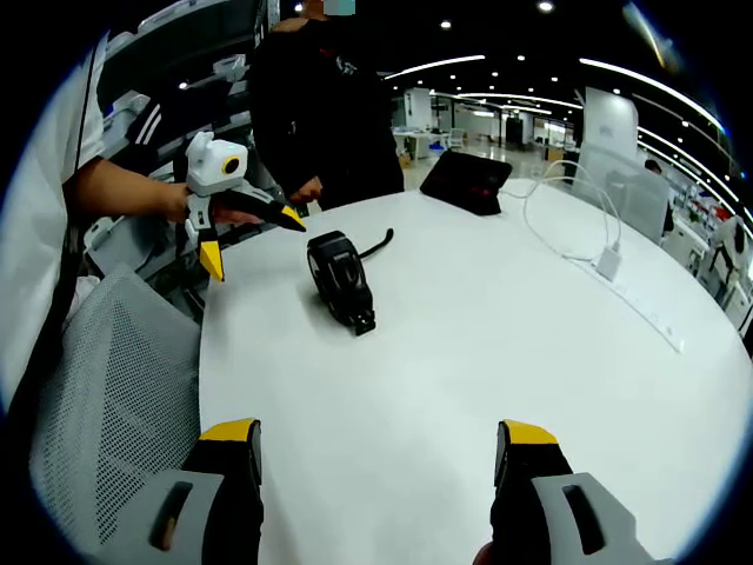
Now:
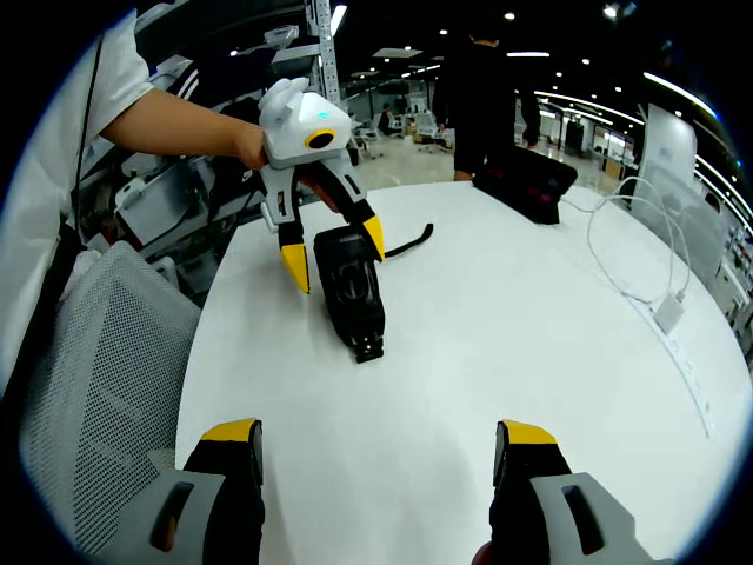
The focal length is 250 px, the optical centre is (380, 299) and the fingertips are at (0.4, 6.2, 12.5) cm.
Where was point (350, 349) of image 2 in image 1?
[348, 326]
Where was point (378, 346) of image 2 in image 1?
[371, 320]
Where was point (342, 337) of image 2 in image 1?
[341, 318]
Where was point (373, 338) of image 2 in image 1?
[365, 314]
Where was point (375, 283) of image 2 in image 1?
[362, 270]
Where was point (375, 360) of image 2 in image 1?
[370, 332]
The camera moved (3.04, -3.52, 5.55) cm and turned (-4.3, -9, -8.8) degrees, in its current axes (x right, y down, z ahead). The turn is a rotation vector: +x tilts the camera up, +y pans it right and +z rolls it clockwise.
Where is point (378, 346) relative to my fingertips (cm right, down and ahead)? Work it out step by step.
Same point in image 1: (371, 320)
Lens distortion: small
Without the rotation = (371, 320) rotated by (4.3, 9, 8.8) degrees = (409, 303)
Parallax in y = 303 − 346 = -43 px
Pixels from centre = 303 − 299 = 4 px
Depth = (focal length × move down − pixels from centre × move ahead) / parallax = (250 × (-3.52) − 4 × 5.55) / (-43) = (-880 − 22.2) / (-43) = -902.2 / (-43) = 21.0 cm
Right of the camera = (x − centre x) × depth / focal length = (378 − 380) × 21.0 / 250 = -0.2 cm
Down from the camera = (y − centre y) × depth / focal length = (346 − 299) × 21.0 / 250 = 3.9 cm
Offset = (right, down, depth) − fingertips = (-0.2, 3.9, 21.0) − (0.4, 6.2, 12.5) = (-0.6, -2.3, 8.5) cm
Would the fingertips close on that exact spot? no
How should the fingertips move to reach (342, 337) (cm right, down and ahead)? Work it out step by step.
Same point in image 1: (341, 318)
Lens distortion: small
Without the rotation = (341, 318) rotated by (4.3, 9, 8.8) degrees = (380, 296)
Parallax in y = 296 − 337 = -41 px
Pixels from centre = 296 − 299 = -3 px
Depth = (focal length × move down − pixels from centre × move ahead) / parallax = (250 × (-3.52) − (-3) × 5.55) / (-41) = (-880 − (-16.65)) / (-41) = -863.35 / (-41) = 21.1 cm
Right of the camera = (x − centre x) × depth / focal length = (342 − 380) × 21.1 / 250 = -3.2 cm
Down from the camera = (y − centre y) × depth / focal length = (337 − 299) × 21.1 / 250 = 3.2 cm
Offset = (right, down, depth) − fingertips = (-3.2, 3.2, 21.1) − (0.4, 6.2, 12.5) = (-3.6, -3.0, 8.6) cm
Would the fingertips close on that exact spot? no
